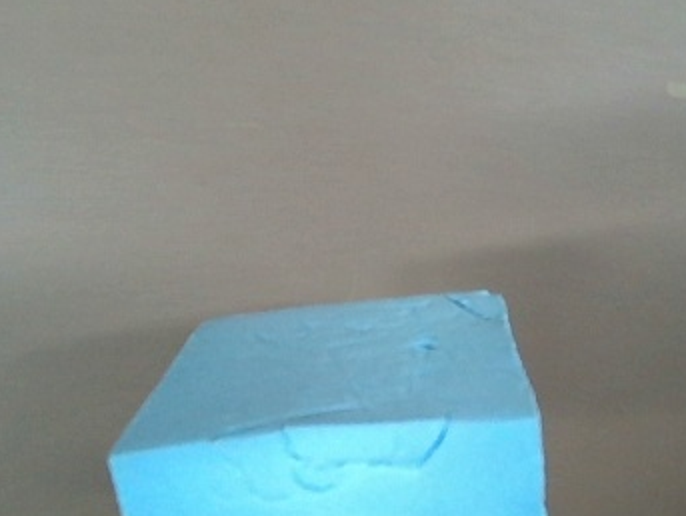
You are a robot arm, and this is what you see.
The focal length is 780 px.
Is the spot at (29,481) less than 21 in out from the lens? Yes
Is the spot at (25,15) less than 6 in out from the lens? No
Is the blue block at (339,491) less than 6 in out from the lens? Yes
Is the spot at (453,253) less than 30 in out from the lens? Yes
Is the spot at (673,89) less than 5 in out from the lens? No
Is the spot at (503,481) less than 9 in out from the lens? Yes
